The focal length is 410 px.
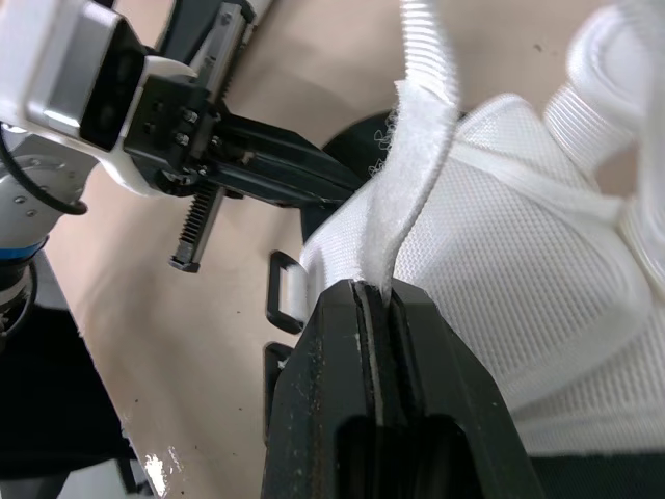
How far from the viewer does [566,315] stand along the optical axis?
9.3 centimetres

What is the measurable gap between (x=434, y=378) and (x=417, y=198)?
0.103 ft

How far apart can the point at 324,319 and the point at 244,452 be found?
169mm

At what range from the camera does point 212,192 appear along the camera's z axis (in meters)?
0.188

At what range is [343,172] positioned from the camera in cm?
16.2

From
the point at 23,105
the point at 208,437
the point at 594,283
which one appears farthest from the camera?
the point at 208,437

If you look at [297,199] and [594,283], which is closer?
[594,283]

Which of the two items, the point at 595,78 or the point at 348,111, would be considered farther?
the point at 348,111

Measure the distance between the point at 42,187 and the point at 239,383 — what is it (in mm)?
148

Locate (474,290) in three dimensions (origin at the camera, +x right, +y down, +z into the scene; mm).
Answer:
(38, 10, 109)

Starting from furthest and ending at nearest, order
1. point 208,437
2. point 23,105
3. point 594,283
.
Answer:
point 208,437 > point 23,105 > point 594,283

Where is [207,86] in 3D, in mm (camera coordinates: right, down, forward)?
(-55, -73, 178)

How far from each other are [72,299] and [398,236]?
0.369 m

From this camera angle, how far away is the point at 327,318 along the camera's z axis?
69 mm

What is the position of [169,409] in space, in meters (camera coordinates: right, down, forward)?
(-0.099, 0.094, 0.245)

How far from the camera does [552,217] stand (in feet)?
0.353

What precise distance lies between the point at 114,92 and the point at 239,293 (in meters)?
0.123

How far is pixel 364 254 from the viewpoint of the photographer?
88 millimetres

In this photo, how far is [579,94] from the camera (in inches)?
4.59

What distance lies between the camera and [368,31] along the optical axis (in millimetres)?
228

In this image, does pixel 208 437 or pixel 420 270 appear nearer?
pixel 420 270

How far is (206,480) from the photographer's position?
21.5cm

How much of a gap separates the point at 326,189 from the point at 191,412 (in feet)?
0.519
